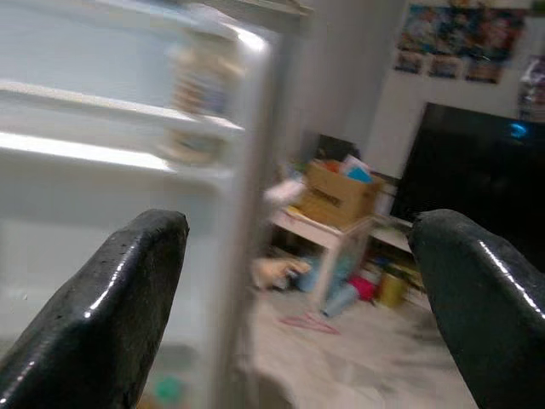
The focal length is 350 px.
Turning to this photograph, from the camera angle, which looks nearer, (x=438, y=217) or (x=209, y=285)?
(x=438, y=217)

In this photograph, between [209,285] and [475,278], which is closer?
[475,278]

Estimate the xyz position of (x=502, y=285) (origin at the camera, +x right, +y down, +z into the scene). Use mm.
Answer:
(45, 16, 66)

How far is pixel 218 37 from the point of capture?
30.6cm

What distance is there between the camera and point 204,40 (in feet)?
1.02

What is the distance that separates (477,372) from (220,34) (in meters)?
0.31

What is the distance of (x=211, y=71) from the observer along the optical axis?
30.7cm

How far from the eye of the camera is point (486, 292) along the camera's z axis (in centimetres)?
7.0

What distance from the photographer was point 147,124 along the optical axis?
0.30 metres

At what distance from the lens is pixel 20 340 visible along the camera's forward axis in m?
0.06

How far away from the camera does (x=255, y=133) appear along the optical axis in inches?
12.50

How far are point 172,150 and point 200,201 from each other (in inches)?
2.77

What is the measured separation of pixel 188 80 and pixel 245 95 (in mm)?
56

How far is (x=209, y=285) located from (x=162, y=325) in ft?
1.05

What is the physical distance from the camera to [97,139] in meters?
0.30

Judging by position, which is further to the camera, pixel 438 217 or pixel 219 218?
pixel 219 218

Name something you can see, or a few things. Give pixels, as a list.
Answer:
- dark TV (478, 162)

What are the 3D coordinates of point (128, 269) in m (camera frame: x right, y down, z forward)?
(-0.027, 0.013, 0.066)
